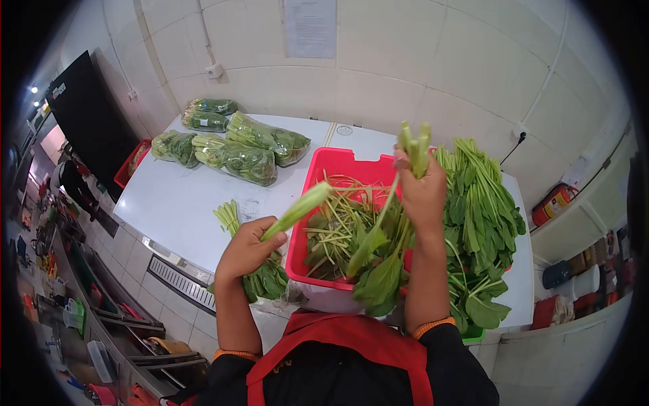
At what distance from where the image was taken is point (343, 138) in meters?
0.98

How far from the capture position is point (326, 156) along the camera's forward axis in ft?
2.33

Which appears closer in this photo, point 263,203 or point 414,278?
point 414,278

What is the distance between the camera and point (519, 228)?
46.1cm

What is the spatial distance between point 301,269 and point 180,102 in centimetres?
134.8

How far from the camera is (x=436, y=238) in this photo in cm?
27.8

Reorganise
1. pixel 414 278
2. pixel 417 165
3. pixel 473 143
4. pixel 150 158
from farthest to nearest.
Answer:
pixel 150 158 > pixel 473 143 > pixel 414 278 > pixel 417 165

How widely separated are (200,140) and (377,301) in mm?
900

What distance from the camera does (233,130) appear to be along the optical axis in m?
0.84

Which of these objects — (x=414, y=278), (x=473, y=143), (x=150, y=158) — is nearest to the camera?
(x=414, y=278)

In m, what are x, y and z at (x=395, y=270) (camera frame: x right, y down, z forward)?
(0.146, 0.139, 0.409)

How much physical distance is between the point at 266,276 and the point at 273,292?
53 mm

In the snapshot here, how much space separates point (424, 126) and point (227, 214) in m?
0.70

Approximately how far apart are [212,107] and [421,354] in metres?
1.37

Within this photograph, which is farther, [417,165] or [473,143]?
[473,143]

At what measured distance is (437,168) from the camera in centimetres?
26.1

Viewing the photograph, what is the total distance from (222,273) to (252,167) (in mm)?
502

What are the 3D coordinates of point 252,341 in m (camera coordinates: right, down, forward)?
(-0.156, 0.285, 0.348)

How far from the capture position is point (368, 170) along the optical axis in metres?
0.76

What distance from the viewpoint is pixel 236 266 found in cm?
30.3

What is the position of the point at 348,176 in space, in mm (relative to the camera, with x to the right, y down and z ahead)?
(81, -105, 774)

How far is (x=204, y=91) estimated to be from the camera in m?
0.99
